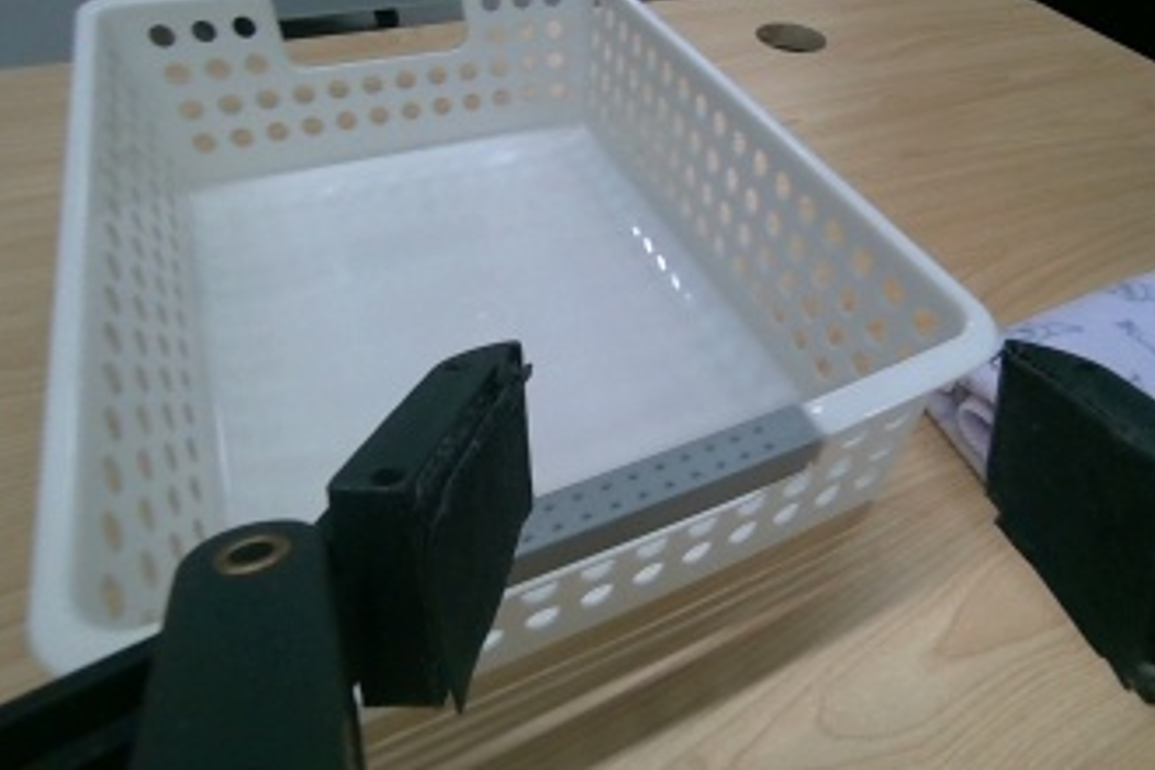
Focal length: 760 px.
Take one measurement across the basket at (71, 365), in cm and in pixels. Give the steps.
True size ≈ 22.5 cm
Edges: (55, 318), (986, 311)
Size in pixels = √((986 - 55)² + (318 - 311)²) = 931 px
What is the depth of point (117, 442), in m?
0.168
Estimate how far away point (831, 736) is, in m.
0.201
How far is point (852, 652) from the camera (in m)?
0.218
